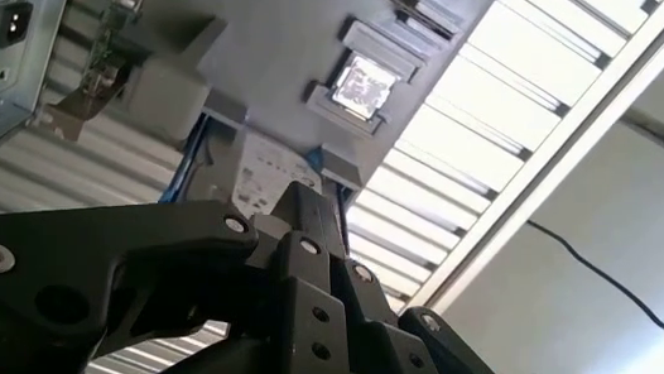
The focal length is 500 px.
<question>Is the breadth of the square silver processor chip smaller than 1.9 cm?</question>
<answer>nope</answer>
<question>At what distance from the camera does the square silver processor chip appear?</question>
<answer>33.1 cm</answer>
